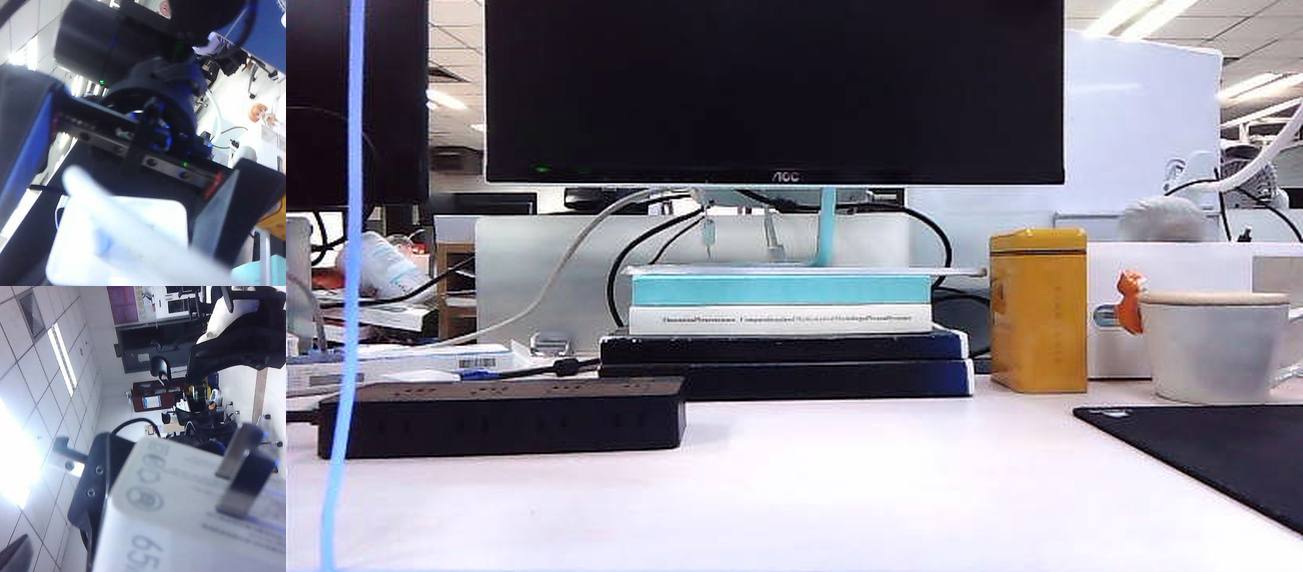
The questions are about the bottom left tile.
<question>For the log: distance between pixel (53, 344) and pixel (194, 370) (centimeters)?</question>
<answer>~325.8 cm.</answer>
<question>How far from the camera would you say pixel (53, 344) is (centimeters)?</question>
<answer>~438.2 cm.</answer>
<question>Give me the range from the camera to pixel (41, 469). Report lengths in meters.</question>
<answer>~3.614 m.</answer>
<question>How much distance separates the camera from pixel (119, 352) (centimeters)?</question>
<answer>~646.8 cm.</answer>
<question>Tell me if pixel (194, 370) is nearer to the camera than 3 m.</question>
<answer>Yes.</answer>
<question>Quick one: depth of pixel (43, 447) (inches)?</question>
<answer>~144.8 in.</answer>
